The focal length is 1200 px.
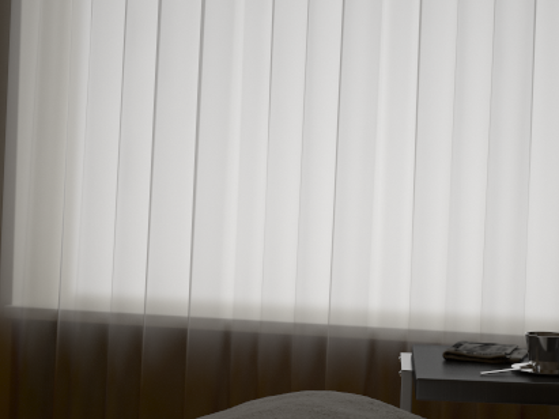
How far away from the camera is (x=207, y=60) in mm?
3600

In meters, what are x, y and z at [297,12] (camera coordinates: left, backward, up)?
(-0.05, -3.57, 0.58)

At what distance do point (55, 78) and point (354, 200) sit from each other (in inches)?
39.7

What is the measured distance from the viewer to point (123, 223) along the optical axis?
3.67 m

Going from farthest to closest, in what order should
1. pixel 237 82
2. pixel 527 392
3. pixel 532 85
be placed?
pixel 237 82, pixel 532 85, pixel 527 392

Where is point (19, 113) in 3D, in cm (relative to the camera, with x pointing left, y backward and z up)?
(80, -377, 30)

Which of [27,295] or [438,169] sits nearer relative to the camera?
[438,169]

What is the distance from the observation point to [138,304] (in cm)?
370

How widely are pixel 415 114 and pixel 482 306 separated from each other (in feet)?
1.93

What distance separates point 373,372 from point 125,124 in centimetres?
105

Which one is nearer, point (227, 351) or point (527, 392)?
point (527, 392)

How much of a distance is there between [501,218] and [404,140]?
1.18 ft

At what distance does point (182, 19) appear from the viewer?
3647mm

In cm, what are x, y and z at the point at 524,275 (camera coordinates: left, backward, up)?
(-70, -338, -19)

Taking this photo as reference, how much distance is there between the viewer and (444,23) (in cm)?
345

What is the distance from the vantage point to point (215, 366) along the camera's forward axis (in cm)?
362

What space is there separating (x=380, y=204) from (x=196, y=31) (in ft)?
2.51

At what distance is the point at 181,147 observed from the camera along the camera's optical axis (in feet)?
12.0

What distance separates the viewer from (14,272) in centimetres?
379

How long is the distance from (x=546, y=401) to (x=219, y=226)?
149 centimetres

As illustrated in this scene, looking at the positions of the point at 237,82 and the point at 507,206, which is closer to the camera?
the point at 507,206

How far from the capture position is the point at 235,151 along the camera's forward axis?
3.64 metres

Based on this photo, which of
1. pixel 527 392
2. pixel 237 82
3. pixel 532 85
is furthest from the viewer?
pixel 237 82
